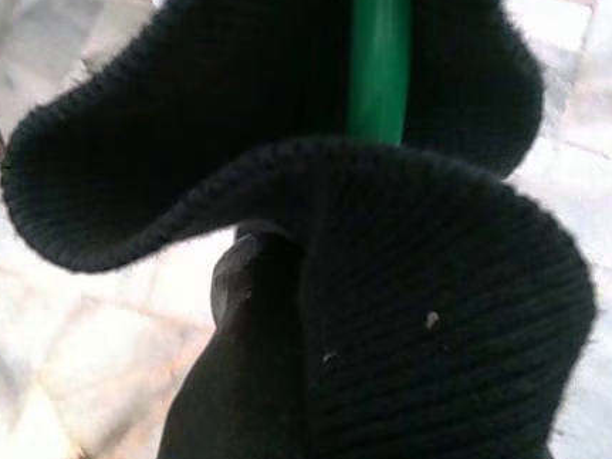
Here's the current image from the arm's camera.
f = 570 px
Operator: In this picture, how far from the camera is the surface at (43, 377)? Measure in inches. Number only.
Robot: 32.1
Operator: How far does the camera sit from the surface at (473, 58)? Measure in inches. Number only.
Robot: 2.6
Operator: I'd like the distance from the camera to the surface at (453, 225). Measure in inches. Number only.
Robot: 2.5
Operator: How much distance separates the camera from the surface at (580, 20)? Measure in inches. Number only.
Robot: 39.3
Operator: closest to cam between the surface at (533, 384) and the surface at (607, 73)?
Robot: surface at (533, 384)
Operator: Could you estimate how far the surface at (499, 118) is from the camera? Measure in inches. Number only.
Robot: 2.9
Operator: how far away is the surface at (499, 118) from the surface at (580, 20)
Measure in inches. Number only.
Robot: 42.7
